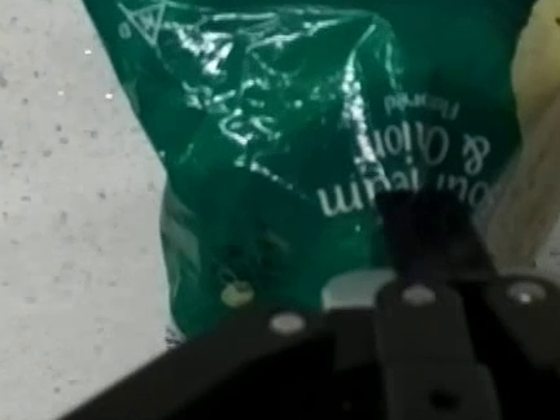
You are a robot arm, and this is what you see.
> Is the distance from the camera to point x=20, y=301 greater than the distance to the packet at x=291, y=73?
yes
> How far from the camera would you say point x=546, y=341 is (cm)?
11.6 cm
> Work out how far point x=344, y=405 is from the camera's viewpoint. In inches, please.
4.9 in
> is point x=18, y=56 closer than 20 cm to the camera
no
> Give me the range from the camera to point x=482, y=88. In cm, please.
15.7 cm
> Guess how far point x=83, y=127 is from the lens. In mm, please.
290 mm
